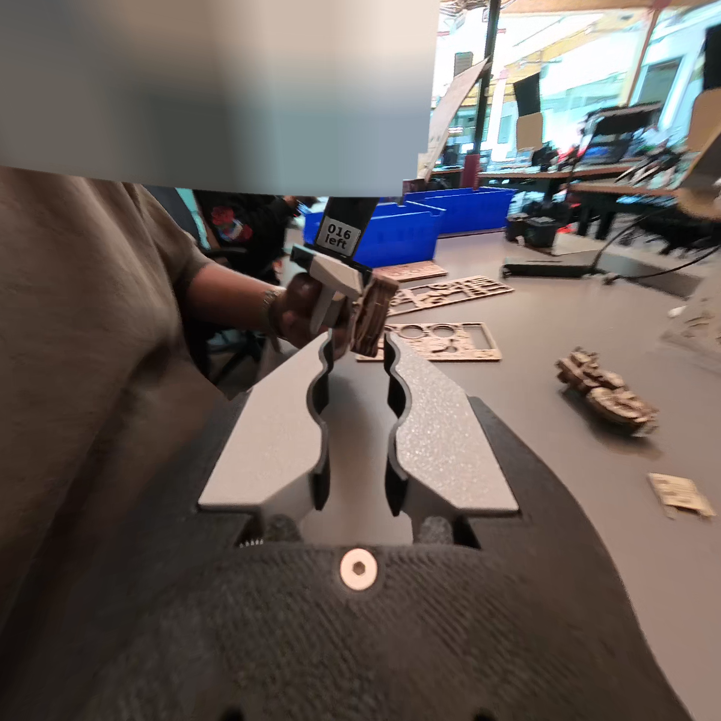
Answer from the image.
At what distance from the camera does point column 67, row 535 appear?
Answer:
The estimated depth of point column 67, row 535 from the camera is 15.4 cm.
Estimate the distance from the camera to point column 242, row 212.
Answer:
The camera is separated from point column 242, row 212 by 108.8 cm.
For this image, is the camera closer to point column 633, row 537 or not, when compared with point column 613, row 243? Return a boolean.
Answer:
True
